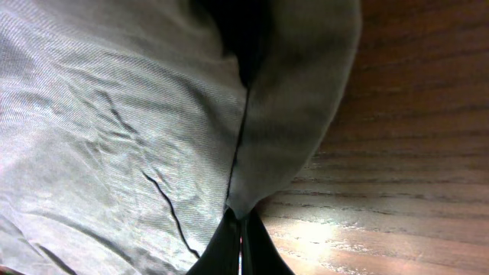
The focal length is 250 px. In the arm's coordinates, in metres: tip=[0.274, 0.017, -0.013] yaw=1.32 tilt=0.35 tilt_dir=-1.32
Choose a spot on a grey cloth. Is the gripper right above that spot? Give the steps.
Grey cloth: at (123, 91)
Going straight down, the gripper lands at: (244, 220)
Offset right in the picture: about -0.043 m
Offset up in the picture: about 0.049 m
Picture right, in the arm's axes = (cos(yaw), sin(yaw)) = (cos(1.32), sin(1.32)) = (0.248, 0.969)
Picture up, in the arm's axes = (-sin(yaw), cos(yaw)) = (-0.969, 0.248)
Move = offset right * picture right + offset up * picture up = -0.043 * (0.248, 0.969) + 0.049 * (-0.969, 0.248) = (-0.058, -0.030) m
New position = tip + move = (0.274, 0.017) + (-0.058, -0.030) = (0.216, -0.013) m
Distance to move = sqrt((-0.058)^2 + (-0.030)^2) = 0.065 m
Lined up (within 0.02 m)? 0.065 >= 0.02, so no
